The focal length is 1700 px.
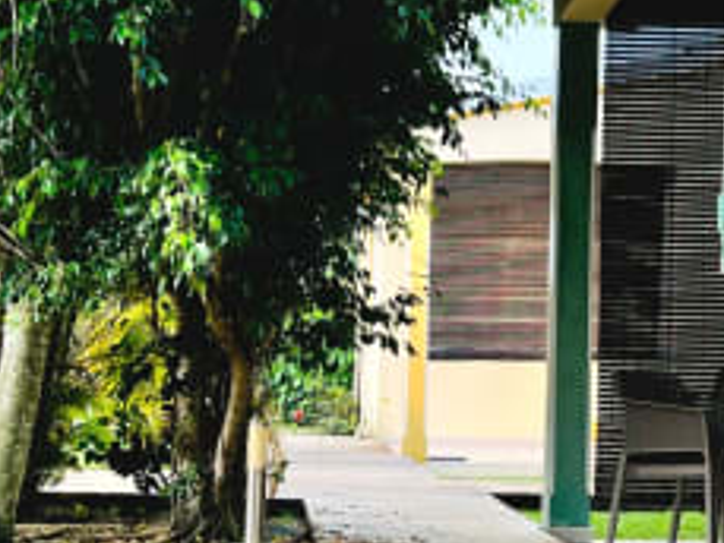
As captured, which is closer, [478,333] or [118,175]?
[118,175]

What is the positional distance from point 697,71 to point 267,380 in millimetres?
2650

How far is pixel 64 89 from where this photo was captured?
6.78 m

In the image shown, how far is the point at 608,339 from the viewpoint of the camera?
26.8ft

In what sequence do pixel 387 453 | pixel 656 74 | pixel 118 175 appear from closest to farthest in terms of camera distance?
pixel 118 175
pixel 656 74
pixel 387 453

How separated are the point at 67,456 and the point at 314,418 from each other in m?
7.66

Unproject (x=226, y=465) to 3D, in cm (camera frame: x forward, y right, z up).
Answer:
(742, -59, -85)

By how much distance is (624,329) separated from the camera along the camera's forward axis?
8167mm

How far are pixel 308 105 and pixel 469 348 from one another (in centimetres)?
755

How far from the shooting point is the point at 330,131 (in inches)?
280

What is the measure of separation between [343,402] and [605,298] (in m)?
8.38

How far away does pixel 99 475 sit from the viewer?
1105 cm

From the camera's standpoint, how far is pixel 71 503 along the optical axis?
8853 mm

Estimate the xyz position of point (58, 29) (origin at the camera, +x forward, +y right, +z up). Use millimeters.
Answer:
(6459, -1148, 915)

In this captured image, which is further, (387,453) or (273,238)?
(387,453)

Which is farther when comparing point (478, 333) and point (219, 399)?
point (478, 333)

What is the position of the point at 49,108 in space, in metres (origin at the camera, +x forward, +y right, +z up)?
(6.77, -1.24, 0.65)

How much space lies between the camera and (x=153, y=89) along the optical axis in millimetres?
6903

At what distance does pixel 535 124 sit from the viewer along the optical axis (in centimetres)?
1399

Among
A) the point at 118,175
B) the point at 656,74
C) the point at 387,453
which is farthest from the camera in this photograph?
the point at 387,453

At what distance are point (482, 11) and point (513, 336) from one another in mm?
7105

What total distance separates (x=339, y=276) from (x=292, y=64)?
3.28 feet

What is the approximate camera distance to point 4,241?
6651mm
